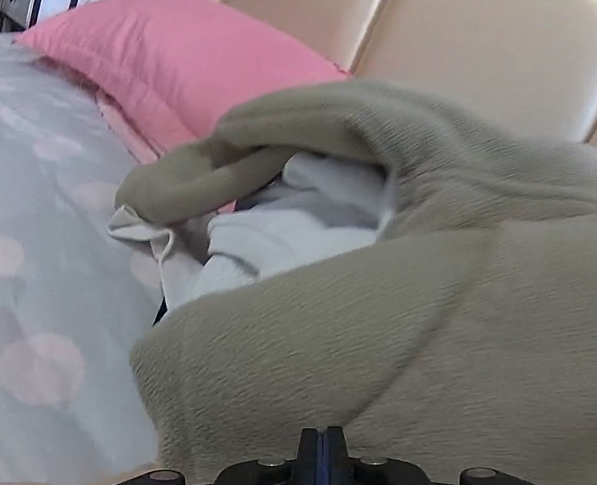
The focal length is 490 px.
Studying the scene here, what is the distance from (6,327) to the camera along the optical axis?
0.29 metres

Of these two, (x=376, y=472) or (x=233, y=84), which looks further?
(x=233, y=84)

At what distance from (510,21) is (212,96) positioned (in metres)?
0.52

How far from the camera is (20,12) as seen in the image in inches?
47.31

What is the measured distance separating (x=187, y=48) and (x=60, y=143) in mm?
238

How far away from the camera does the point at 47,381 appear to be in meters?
0.27

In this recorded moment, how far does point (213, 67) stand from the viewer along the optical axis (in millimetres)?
659

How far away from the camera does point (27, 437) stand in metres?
0.23

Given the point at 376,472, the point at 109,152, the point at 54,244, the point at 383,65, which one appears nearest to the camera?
the point at 376,472

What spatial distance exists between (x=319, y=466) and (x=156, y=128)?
589 millimetres

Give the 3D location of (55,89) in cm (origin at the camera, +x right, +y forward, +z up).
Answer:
(-39.4, 70.8, 26.2)

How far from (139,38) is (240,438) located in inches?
27.91

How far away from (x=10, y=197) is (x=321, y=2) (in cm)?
76.6

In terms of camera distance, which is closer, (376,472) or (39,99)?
(376,472)

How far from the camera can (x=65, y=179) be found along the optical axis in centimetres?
47.8

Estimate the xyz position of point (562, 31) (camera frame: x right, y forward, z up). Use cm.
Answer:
(43.2, 68.7, 37.5)

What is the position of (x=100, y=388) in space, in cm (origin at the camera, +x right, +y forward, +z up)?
(-12.5, 27.7, -8.7)

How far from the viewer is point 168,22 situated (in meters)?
0.71

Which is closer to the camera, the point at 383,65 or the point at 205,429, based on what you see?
the point at 205,429

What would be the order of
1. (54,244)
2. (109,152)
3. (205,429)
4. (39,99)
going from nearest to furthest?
(205,429) < (54,244) < (109,152) < (39,99)

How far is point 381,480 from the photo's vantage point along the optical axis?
95 mm

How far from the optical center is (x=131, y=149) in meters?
0.58

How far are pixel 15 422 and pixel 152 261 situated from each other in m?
0.20
